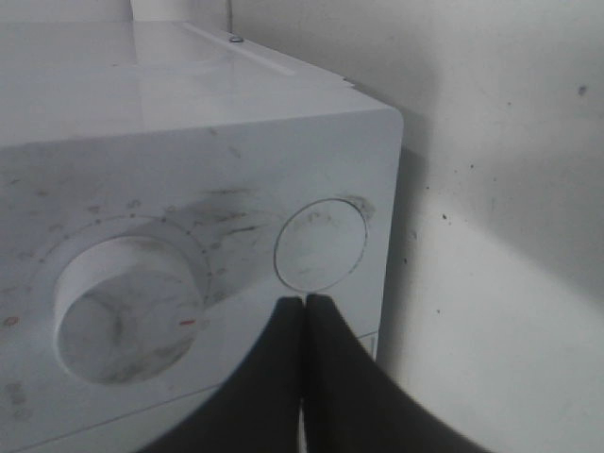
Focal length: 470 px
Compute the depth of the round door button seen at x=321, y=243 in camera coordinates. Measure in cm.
16.0

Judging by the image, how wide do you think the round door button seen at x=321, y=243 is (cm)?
3.6

